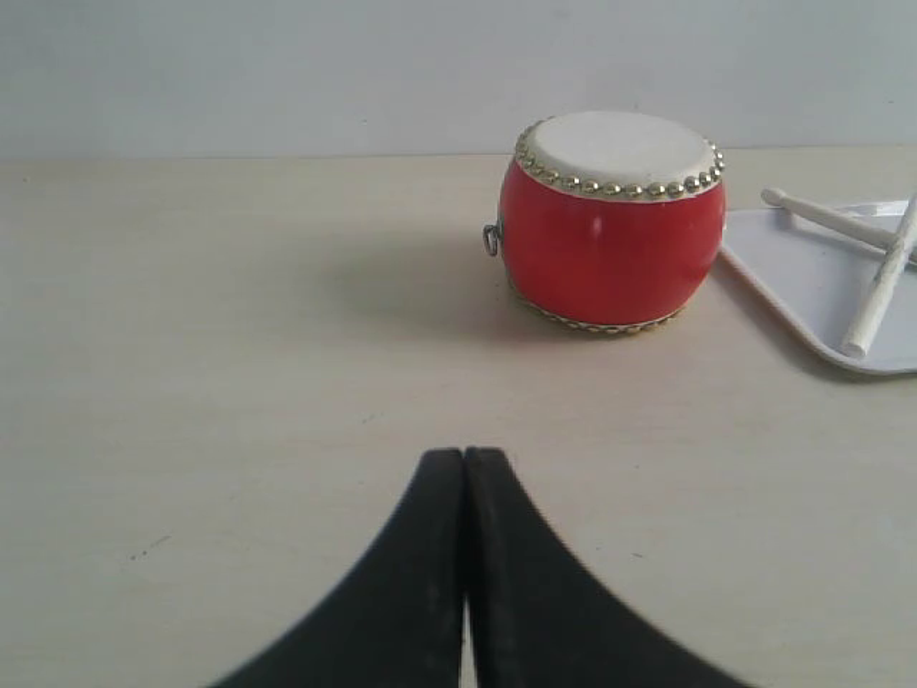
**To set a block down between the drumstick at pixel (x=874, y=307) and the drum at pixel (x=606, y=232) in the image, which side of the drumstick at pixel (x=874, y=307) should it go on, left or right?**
left

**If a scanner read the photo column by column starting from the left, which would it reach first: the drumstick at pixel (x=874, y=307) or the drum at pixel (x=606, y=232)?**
the drum

